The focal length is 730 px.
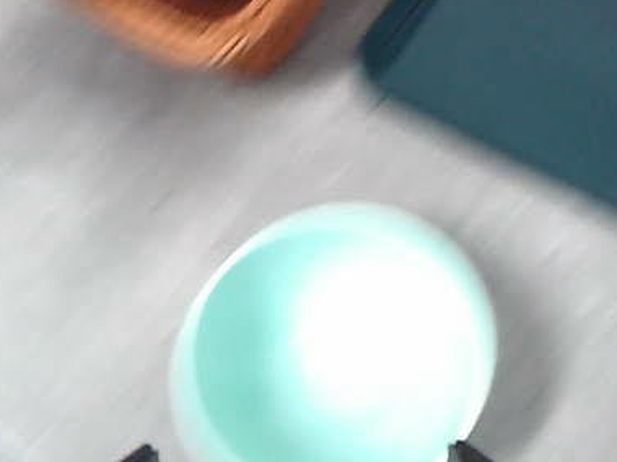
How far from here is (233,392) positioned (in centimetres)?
30.8

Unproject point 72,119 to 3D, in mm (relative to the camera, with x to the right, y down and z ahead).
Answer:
(-137, -65, 434)

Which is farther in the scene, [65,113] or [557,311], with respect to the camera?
[65,113]

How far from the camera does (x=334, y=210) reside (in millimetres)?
361

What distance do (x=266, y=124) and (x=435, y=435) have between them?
7.33 inches

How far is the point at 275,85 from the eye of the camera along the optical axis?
0.40 meters

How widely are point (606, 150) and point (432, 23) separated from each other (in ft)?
0.37

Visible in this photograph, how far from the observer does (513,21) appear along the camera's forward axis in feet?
1.23

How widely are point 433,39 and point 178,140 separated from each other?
14.5 centimetres

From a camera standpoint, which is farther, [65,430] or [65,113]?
[65,113]

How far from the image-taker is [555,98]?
1.151ft

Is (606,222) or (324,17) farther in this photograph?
(324,17)

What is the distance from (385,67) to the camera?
1.259ft

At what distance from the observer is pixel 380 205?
1.167 ft

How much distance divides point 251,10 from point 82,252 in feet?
0.51

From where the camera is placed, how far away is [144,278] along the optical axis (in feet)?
1.23

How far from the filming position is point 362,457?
292 millimetres

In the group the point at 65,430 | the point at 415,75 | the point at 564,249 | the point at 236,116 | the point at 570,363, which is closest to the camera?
the point at 570,363

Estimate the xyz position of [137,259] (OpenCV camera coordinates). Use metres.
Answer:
(-0.089, 0.015, 0.381)

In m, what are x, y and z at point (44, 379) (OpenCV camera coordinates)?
(-0.133, 0.075, 0.365)

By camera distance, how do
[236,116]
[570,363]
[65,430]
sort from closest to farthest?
[570,363] → [65,430] → [236,116]

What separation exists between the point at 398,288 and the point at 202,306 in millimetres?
91

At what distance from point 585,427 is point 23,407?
0.26 metres
